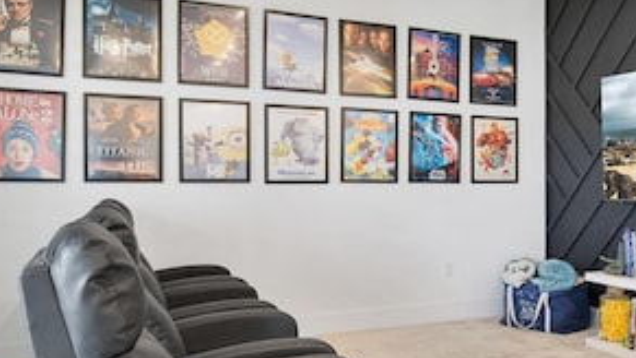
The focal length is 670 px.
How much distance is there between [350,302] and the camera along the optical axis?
16.1 ft

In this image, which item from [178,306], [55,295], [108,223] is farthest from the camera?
[178,306]

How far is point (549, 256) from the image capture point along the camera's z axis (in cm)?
542

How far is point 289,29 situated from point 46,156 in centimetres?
172

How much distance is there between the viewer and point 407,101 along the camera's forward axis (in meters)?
5.09

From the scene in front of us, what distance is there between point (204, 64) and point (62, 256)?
3423 millimetres

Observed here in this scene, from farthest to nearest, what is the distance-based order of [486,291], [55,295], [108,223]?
1. [486,291]
2. [108,223]
3. [55,295]

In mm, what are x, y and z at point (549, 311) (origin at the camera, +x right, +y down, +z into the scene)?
(1693, 971, 4658)

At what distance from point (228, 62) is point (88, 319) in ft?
11.6

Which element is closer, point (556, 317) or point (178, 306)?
point (178, 306)

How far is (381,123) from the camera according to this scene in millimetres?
5007

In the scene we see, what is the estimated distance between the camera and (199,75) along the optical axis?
4652mm

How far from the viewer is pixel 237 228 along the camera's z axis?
15.4 feet

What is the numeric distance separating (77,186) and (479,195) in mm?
2855

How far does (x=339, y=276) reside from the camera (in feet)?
16.1

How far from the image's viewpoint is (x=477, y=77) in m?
5.29

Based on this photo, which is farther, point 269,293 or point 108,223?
point 269,293

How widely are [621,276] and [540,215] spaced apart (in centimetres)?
135

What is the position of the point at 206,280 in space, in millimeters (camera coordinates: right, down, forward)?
(-545, 525, 3629)

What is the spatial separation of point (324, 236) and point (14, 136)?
198 centimetres

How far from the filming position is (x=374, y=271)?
196 inches

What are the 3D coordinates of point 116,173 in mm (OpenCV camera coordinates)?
(-1204, -33, 4497)

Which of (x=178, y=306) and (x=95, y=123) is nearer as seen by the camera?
(x=178, y=306)
